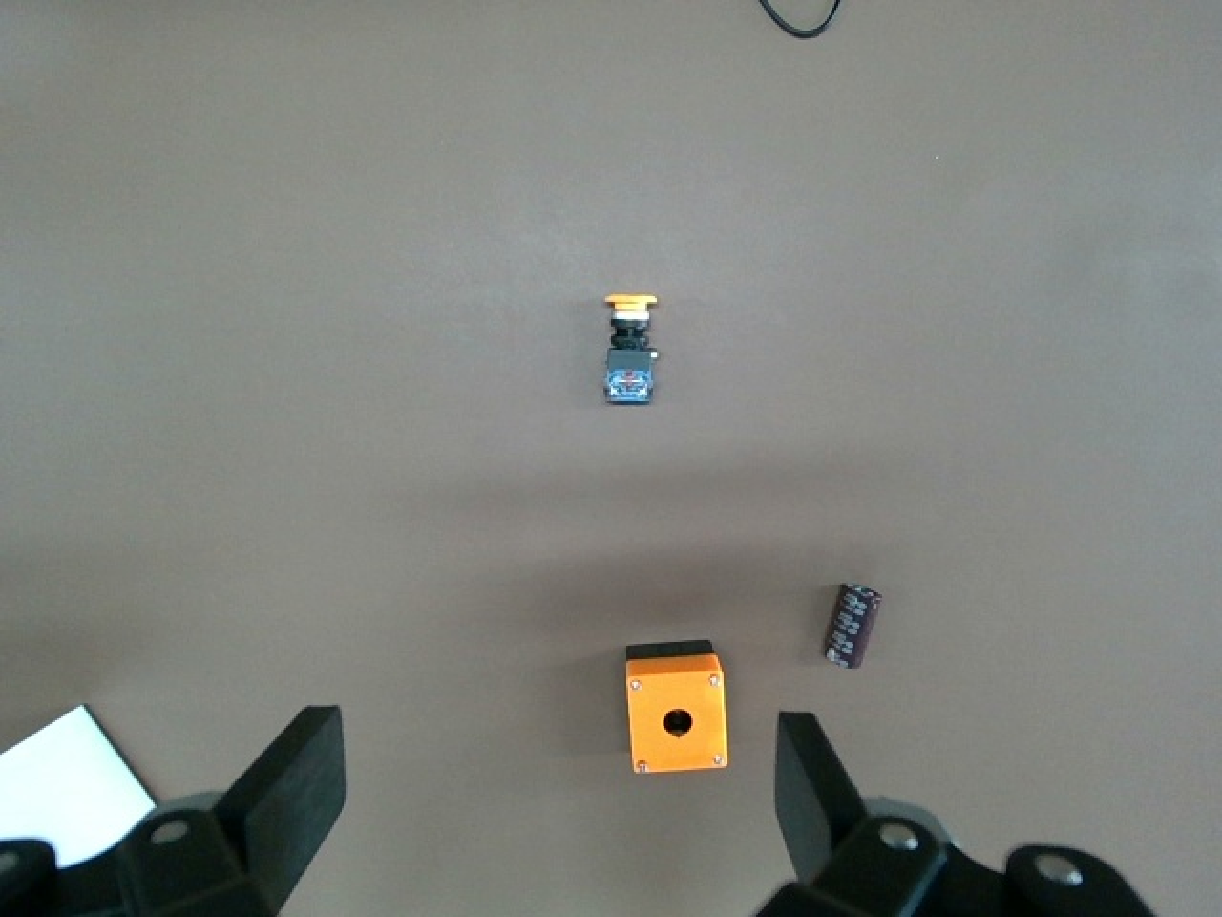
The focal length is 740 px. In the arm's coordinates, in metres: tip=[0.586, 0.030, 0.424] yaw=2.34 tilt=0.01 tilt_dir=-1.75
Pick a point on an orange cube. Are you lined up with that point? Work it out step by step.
Orange cube: pixel (678, 707)
Spot straight below the gripper: (601, 480)
Offset right in the image ≈ 0.057 m
Offset up in the image ≈ -0.165 m
Image right, in the arm's axes = (cos(yaw), sin(yaw)) = (cos(2.34), sin(2.34)) = (-0.696, 0.718)
Image up, in the arm's axes = (-sin(yaw), cos(yaw)) = (-0.718, -0.696)
Move = offset right × image right + offset up × image up = 0.057 × (-0.696, 0.718) + (-0.165) × (-0.718, -0.696) = (0.079, 0.156) m
Target = tip + move = (0.586, 0.030) + (0.079, 0.156) = (0.665, 0.186) m
Distance to move = √(0.079² + 0.156²) = 0.175 m
Lined up (within 0.02 m)? 0.175 ≥ 0.02, so no
